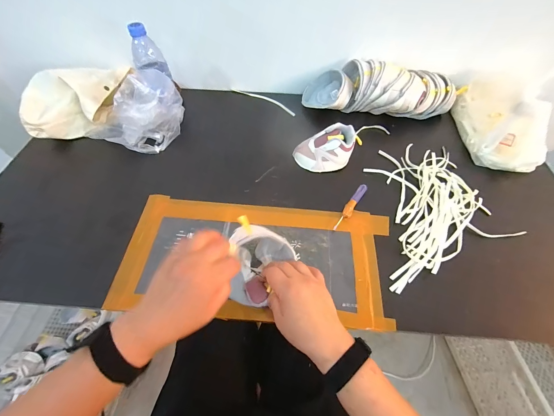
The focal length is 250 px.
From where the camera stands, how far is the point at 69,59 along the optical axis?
2.705 feet

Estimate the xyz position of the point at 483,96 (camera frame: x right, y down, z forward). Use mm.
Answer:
(515, -279, 628)

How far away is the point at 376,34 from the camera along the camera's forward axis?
0.80 metres

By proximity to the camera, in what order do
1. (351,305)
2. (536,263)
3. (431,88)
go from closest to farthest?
(351,305) < (536,263) < (431,88)

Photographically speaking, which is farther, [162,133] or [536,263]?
[162,133]

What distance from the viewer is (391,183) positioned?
52.7 cm

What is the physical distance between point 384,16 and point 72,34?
1.01m

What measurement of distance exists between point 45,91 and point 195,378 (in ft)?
2.27

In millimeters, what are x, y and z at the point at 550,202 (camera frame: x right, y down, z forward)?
(528, -11, 486)

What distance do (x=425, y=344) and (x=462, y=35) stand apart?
3.530 feet

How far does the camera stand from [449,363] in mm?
985

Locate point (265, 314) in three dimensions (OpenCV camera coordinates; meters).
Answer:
(-0.018, 0.166, 0.395)

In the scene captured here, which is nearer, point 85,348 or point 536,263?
point 85,348

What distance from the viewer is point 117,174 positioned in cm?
56.2

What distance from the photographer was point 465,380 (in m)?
0.98

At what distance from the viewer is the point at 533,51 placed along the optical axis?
0.61 m

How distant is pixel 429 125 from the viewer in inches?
25.30

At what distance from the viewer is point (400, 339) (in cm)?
100.9

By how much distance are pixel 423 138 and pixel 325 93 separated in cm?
26.9

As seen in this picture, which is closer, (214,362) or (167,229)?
(167,229)

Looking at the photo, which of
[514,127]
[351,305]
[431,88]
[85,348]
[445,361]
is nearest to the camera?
[85,348]

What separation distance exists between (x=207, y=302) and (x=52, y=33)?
3.346 ft

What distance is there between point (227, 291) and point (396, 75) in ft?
1.94
